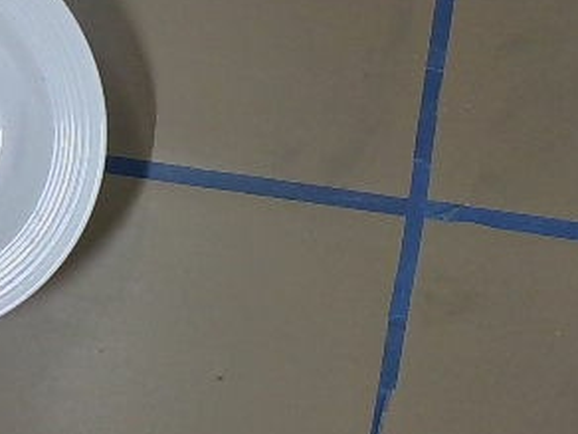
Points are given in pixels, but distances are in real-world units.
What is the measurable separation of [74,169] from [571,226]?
270mm

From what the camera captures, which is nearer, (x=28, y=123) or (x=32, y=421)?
(x=28, y=123)

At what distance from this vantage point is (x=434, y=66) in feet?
1.620

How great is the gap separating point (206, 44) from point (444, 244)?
17.0 centimetres

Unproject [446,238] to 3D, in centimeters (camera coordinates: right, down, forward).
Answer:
(8.7, 1.2, 50.6)

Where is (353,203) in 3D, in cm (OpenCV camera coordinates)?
(3.6, -0.8, 50.7)

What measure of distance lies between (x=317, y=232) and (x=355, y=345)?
0.067 metres

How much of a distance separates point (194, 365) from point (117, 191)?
0.106 m

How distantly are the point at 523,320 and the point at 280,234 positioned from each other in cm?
14.3

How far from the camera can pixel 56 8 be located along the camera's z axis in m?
0.474

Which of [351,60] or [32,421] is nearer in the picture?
[351,60]

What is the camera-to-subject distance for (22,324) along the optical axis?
52.9 cm

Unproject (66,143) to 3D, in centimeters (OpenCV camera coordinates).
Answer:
(-11.7, -3.9, 49.2)

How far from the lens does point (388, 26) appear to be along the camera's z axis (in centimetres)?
49.3

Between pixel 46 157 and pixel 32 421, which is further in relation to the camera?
pixel 32 421

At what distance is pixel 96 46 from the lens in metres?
0.506

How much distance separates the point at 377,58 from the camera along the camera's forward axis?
495 mm

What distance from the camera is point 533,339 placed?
1.673ft

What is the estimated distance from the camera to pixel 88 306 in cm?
52.5

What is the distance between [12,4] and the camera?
0.479 m
